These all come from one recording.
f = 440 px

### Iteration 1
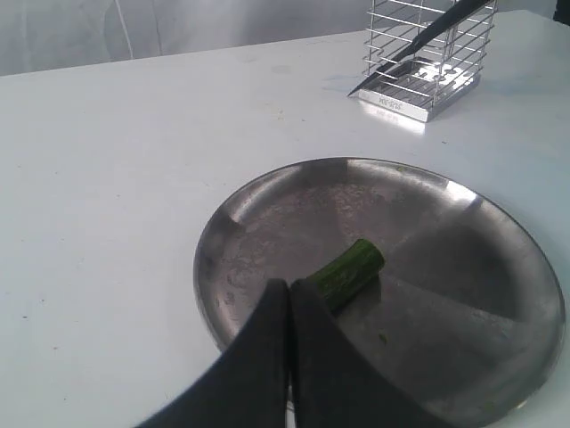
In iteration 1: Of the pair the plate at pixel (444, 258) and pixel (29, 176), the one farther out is pixel (29, 176).

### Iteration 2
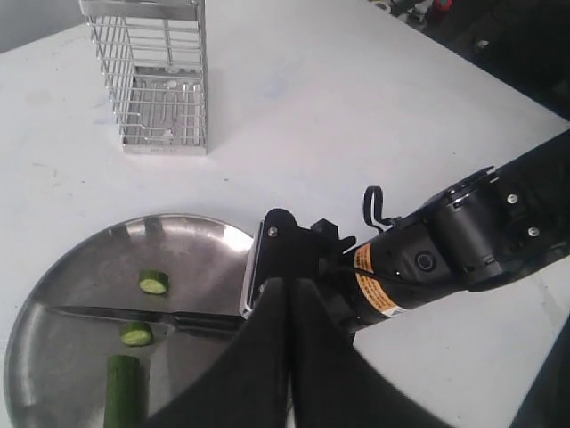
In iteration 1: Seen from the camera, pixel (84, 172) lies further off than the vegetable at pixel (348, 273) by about 5 in.
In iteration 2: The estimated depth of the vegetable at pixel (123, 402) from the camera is 14 in.
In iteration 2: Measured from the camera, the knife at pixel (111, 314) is 16 in away.
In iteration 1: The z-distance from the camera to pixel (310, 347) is 3 in.
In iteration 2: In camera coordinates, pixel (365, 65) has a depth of 28 in.
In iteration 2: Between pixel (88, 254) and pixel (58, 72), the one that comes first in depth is pixel (88, 254).
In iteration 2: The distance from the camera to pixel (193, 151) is 22 in.
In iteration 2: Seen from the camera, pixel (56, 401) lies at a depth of 15 in.
